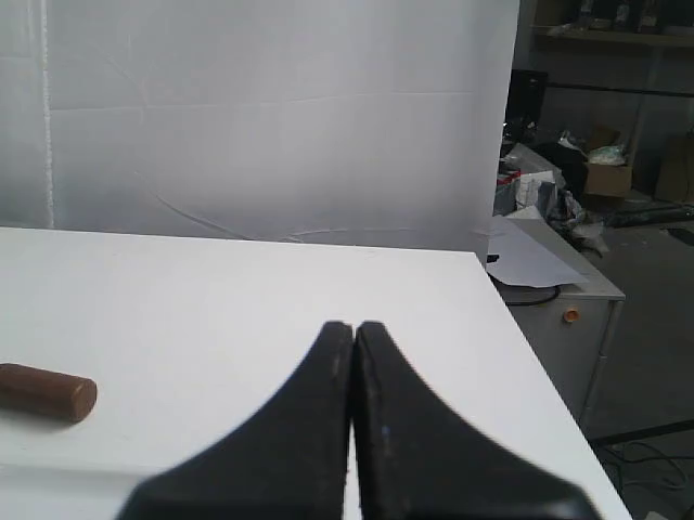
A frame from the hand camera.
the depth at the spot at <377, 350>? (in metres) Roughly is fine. 0.10 m
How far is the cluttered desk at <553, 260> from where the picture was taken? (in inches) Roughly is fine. 42 in
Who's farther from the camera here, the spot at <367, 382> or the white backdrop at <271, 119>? the white backdrop at <271, 119>
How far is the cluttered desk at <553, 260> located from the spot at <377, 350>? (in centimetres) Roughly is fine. 105 cm
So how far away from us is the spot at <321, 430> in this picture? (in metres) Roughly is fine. 0.07 m
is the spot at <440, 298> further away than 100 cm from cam no
